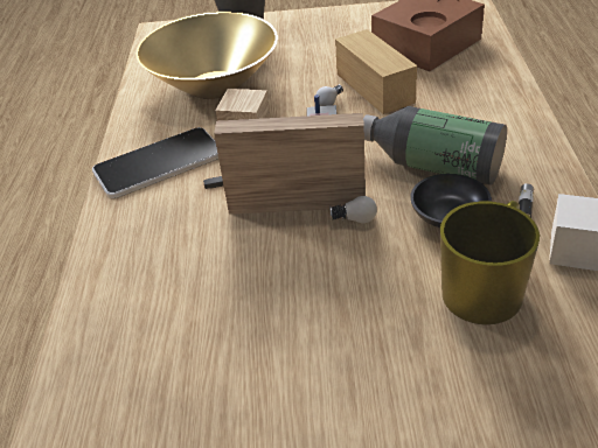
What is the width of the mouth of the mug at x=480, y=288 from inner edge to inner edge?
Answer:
78 millimeters
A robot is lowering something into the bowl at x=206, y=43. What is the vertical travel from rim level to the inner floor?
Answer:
63 millimeters
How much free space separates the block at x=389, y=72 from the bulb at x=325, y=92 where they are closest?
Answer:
23 millimeters
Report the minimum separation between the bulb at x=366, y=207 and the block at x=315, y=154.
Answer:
6 millimeters
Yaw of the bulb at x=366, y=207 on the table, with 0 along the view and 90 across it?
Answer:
90 deg
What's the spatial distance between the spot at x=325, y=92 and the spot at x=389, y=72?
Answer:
88 millimeters
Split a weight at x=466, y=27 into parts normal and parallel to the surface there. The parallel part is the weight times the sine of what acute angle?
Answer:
90 deg
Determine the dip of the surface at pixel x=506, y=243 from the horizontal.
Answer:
86 deg
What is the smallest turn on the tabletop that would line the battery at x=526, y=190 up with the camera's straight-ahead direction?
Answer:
21 deg
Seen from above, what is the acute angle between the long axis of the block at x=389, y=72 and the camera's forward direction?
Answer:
23 deg
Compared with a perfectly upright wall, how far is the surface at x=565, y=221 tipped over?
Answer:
89 deg
